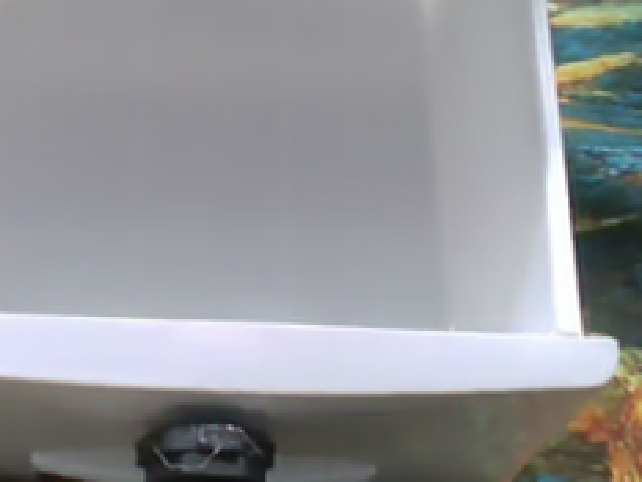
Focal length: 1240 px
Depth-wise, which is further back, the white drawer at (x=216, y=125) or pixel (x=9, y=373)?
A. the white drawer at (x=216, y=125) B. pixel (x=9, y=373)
A
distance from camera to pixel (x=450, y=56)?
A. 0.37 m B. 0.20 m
A
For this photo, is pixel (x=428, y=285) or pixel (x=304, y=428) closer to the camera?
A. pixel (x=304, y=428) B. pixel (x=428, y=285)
A
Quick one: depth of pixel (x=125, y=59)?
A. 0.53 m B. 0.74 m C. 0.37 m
C
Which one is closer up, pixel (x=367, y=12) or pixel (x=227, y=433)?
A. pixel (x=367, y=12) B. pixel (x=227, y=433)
B
